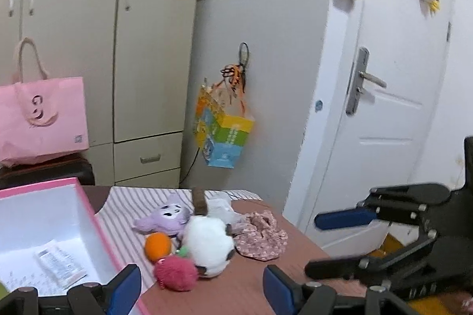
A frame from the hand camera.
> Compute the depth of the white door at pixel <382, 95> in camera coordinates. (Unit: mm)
It's 860 millimetres away.
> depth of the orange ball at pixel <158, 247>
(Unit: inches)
The camera is 16.3 inches from the orange ball at pixel <158, 247>.
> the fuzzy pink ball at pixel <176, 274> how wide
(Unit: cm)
Just about 5.9 centimetres.
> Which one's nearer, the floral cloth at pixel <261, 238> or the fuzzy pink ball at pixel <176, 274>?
The fuzzy pink ball.
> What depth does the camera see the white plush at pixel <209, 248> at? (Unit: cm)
38.6 centimetres from the camera.
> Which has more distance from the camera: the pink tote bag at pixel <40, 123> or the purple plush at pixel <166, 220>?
The more distant is the pink tote bag.
